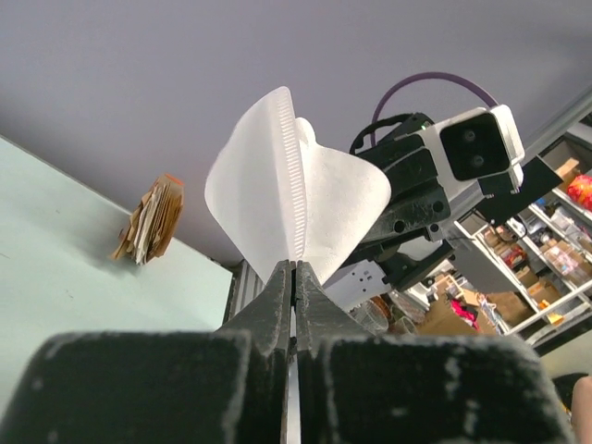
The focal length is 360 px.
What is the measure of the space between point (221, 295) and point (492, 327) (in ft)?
10.908

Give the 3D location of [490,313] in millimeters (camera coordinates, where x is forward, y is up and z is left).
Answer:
(3742, -921, -1997)

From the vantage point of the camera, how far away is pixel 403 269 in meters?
0.607

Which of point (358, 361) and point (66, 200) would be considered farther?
point (66, 200)

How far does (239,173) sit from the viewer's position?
181mm

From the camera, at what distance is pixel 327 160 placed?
19.5cm

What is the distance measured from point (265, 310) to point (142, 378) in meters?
0.062

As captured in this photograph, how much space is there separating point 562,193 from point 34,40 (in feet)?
15.632

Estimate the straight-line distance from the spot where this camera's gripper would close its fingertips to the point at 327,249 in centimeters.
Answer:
2.8

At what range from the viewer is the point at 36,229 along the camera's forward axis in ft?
2.030

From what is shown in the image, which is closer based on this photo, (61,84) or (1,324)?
(1,324)

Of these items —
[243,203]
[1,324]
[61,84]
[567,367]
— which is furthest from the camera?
[567,367]

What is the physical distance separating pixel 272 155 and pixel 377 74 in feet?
2.091

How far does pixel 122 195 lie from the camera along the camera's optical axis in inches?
33.48

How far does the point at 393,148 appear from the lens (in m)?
0.255

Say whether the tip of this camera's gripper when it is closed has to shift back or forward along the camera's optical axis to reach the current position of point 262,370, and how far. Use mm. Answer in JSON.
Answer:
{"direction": "back", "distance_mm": 105}

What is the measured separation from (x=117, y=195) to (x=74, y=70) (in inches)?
10.87

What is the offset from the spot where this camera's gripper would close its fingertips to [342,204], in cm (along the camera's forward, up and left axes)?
(4.0, 2.8, -2.5)

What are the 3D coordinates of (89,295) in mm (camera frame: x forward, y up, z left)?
(601, -119, 352)

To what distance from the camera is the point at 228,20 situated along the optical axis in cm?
66.8

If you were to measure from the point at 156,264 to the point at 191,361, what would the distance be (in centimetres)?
77.9

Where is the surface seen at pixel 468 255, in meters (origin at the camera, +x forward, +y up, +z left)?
(1.053, -0.091, -0.496)

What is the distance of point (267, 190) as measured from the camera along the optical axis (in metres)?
0.170

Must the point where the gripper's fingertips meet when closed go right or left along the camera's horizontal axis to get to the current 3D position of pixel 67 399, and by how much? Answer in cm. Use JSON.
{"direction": "left", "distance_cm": 1.8}

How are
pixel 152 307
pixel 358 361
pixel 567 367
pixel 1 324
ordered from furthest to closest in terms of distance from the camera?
pixel 567 367 → pixel 152 307 → pixel 1 324 → pixel 358 361

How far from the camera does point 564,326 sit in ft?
11.313

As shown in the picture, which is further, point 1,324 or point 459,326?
point 459,326
